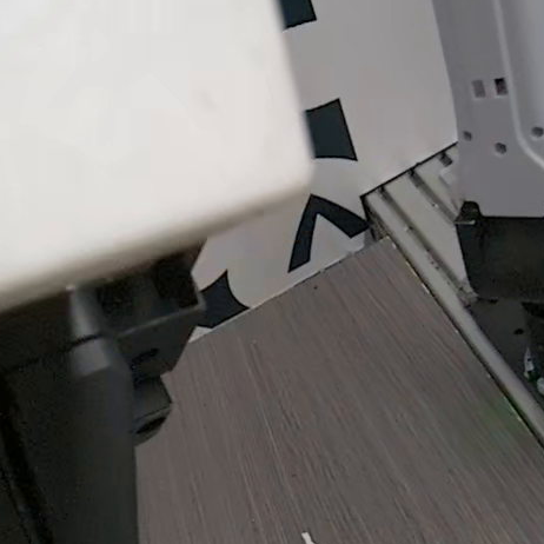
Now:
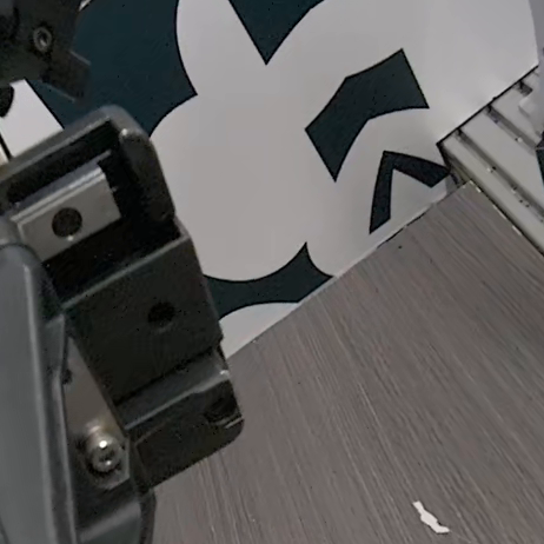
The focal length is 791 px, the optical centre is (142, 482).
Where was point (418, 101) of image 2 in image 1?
[347, 152]
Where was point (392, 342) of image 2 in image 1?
[298, 376]
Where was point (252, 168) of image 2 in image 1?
hidden
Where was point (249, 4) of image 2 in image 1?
hidden
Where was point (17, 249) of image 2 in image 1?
moved
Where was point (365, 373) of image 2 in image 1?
[269, 403]
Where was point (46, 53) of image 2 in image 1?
moved
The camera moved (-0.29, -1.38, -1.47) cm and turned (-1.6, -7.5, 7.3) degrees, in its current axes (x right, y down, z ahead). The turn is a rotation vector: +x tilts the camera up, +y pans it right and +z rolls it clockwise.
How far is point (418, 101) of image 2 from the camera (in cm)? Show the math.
Match in image 1: (347, 152)
Lens distortion: small, but non-square pixels can throw off triangulation
Depth by eye ≈ 70.5 cm
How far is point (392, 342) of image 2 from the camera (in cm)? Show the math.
Match in image 1: (298, 376)
Lens distortion: small, but non-square pixels can throw off triangulation
Depth by eye ≈ 62.8 cm
